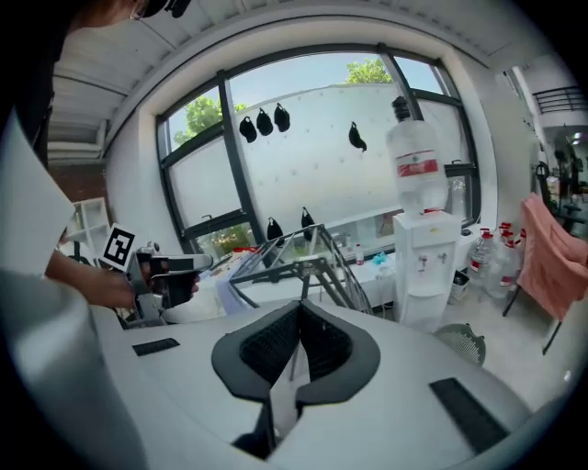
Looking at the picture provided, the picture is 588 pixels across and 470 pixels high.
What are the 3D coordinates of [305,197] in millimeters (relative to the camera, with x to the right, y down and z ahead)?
(34, -313, 1168)

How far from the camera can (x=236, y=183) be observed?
3.466 feet

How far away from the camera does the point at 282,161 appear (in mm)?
1092

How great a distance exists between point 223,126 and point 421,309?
1996 mm

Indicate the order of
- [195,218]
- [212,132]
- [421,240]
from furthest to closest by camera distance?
[195,218]
[212,132]
[421,240]

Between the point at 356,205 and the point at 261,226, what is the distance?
85.7 centimetres

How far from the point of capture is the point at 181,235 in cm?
122.6

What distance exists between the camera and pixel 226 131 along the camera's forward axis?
94.4 cm

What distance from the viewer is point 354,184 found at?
111.5 cm

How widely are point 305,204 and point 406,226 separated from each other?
0.797 meters

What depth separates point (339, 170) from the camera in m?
1.090

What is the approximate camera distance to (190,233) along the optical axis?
48.45 inches

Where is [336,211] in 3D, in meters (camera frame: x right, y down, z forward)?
(0.307, -0.199, 1.186)

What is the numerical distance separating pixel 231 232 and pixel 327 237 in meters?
0.972

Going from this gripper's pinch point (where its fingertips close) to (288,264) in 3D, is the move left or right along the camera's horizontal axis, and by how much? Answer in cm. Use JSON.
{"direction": "left", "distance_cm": 2.9}

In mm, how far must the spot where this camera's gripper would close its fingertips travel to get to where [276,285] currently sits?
1229

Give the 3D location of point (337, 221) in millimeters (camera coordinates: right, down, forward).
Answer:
(320, -112, 1210)

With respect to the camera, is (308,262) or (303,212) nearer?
(308,262)

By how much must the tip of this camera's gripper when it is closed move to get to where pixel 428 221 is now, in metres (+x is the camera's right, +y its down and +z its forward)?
(0.597, -0.112, 0.407)

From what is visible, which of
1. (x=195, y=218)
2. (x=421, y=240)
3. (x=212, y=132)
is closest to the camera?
(x=421, y=240)

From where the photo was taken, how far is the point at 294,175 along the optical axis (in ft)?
3.681

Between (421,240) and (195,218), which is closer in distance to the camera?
(421,240)

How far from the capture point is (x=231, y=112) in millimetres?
909

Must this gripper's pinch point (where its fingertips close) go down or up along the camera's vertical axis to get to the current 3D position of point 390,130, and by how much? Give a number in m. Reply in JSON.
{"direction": "up", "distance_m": 0.559}

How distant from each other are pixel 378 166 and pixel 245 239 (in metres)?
1.390

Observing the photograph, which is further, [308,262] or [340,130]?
[340,130]

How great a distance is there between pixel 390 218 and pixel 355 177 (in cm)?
50.5
